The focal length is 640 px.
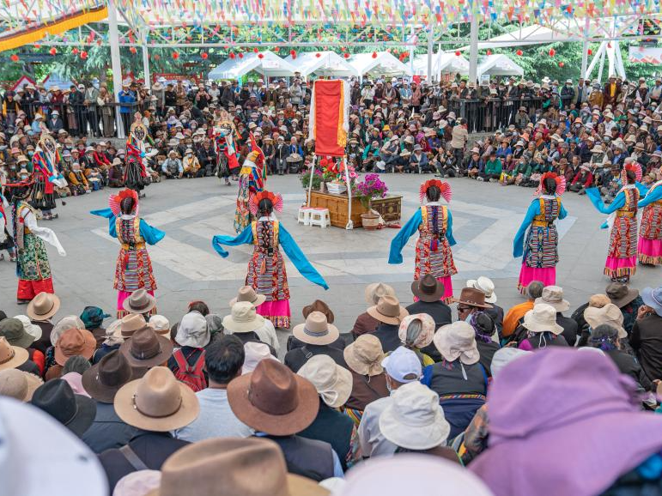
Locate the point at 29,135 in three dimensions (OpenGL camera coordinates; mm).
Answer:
(-7032, 2634, -14875)

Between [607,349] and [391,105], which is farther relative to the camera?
[391,105]

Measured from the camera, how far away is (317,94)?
10148 mm

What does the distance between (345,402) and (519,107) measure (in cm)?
1703

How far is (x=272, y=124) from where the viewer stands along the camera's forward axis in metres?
18.7

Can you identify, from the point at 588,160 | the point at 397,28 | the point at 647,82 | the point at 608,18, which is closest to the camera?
the point at 588,160

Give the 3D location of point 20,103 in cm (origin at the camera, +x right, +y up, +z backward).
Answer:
(-811, 377, -1663)

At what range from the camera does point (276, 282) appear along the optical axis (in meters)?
6.66

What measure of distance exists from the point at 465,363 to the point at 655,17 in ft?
64.5

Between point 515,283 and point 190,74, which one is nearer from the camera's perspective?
point 515,283

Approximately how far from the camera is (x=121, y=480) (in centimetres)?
208

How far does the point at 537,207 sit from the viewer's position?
23.6ft

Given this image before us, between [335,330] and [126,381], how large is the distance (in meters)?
1.68

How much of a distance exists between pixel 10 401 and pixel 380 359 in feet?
8.46

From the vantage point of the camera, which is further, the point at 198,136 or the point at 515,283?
the point at 198,136

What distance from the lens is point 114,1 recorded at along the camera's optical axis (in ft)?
52.4

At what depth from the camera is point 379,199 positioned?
10964 mm

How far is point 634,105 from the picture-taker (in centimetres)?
1675

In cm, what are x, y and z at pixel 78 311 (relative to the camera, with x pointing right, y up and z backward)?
(-291, -73, -734)

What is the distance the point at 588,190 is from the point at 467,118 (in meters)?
10.9

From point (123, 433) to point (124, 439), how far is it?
0.03 metres

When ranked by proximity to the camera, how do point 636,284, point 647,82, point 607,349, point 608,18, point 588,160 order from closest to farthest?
point 607,349 → point 636,284 → point 588,160 → point 608,18 → point 647,82

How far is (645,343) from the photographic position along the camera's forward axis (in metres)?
4.57
